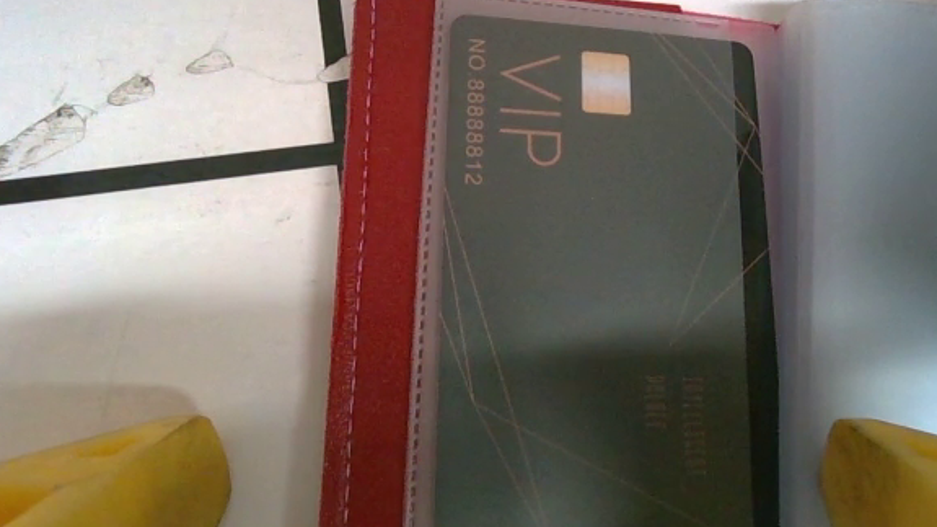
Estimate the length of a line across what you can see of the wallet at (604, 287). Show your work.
Physical size ≈ 6.8 cm
Opposite edges: (338, 287), (769, 287)
Size in the image = 769 - 338 = 431 px
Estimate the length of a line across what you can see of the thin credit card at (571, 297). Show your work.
Physical size ≈ 5.3 cm
Opposite edges: (440, 299), (769, 296)
Size in the image = sqrt((769 - 440)^2 + (299 - 296)^2) = 329 px
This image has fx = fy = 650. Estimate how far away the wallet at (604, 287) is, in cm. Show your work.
Depth = focal length * physical size / size in the image = 650 * 6.8 / 431 = 10.3 cm
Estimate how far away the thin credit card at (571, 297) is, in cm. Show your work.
Depth = focal length * physical size / size in the image = 650 * 5.3 / 329 = 10.5 cm
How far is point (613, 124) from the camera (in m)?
0.11
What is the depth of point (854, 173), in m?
0.10
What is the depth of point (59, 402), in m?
0.09
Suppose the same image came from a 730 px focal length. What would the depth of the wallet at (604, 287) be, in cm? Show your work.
Depth = focal length * physical size / size in the image = 730 * 6.8 / 431 = 11.5 cm
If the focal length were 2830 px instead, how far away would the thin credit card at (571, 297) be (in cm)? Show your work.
Depth = focal length * physical size / size in the image = 2830 * 5.3 / 329 = 45.6 cm
